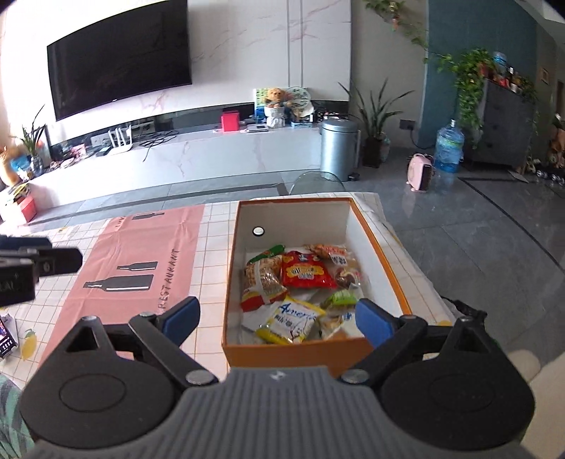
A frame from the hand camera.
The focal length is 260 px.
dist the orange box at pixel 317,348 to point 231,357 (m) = 0.09
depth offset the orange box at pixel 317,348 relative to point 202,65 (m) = -1.29
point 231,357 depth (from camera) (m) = 0.26
